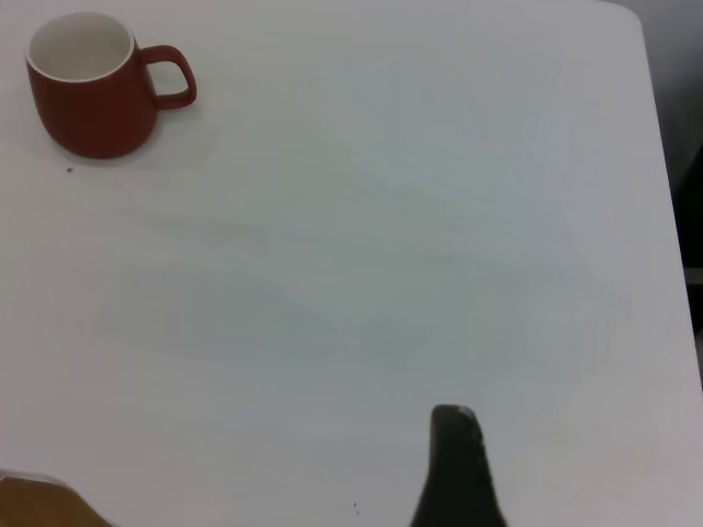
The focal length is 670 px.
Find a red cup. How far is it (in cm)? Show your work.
Pixel: (93, 104)
Edge pixels: (44, 125), (139, 46)
Size in the image = √((139 - 44)² + (125 - 46)²) = 124 px
Actual size ≈ 10.1 cm
Depth = focal length × actual size / size in the image = 670 × 10.1 / 124 = 54.6 cm
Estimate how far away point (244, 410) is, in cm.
47.0
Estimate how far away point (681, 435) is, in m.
0.48
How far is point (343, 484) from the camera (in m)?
0.45
